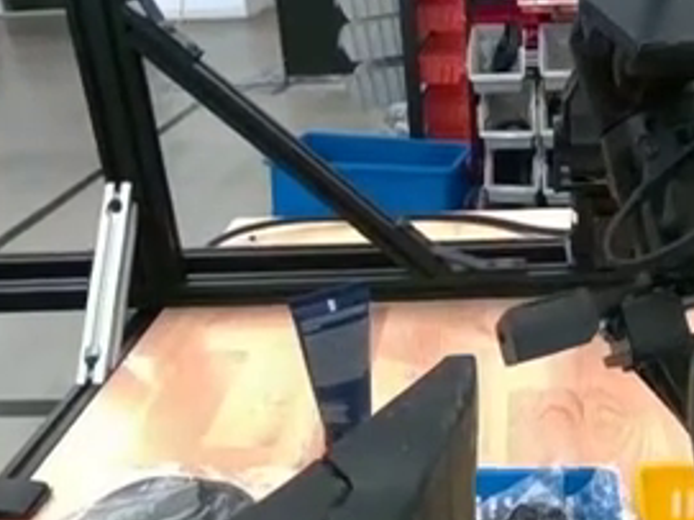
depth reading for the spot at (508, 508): 13.6 inches
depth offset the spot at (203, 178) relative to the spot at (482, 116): 40.6 inches
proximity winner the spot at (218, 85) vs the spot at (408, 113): The spot at (218, 85)
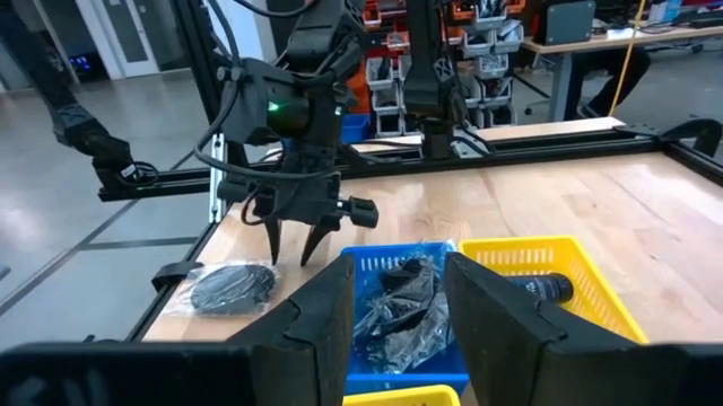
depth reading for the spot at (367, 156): 25.8 inches
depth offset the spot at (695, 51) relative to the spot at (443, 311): 155.9 inches
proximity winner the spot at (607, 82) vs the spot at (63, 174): The spot at (607, 82)
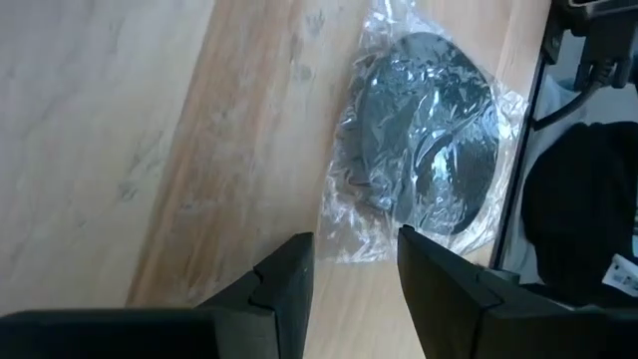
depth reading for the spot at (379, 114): 5.0 inches
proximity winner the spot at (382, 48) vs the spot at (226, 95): The spot at (226, 95)
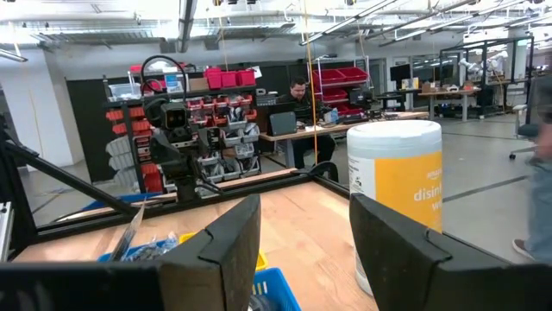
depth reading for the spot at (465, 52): 199.8 inches
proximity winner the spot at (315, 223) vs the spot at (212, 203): The spot at (315, 223)
